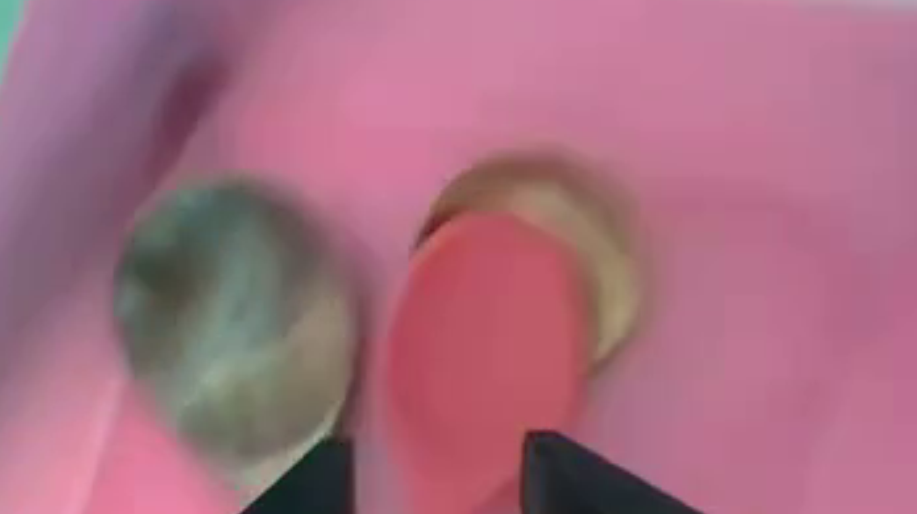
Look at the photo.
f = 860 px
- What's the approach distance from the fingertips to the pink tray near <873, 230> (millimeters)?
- 82 mm.
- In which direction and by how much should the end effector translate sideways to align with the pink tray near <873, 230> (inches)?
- Best guess: 4.0 in right.
